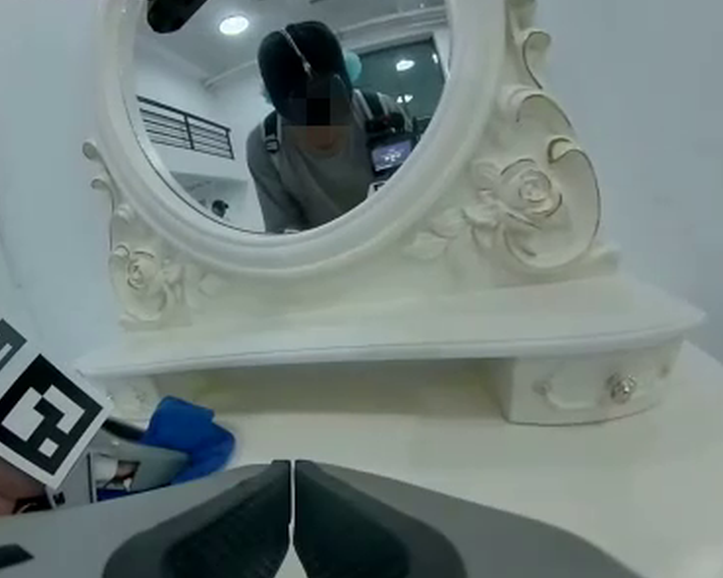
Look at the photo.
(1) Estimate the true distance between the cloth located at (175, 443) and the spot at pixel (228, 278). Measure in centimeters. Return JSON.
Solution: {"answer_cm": 21.8}
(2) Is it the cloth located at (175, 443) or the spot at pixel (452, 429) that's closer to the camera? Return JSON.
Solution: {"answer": "cloth located at (175, 443)"}
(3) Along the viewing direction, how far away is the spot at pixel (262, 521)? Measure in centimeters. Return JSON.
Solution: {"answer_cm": 7.3}
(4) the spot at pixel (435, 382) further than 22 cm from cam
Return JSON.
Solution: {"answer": true}
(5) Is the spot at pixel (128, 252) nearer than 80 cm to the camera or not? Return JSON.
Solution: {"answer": true}
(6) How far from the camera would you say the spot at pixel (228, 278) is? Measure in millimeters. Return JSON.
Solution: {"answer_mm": 362}
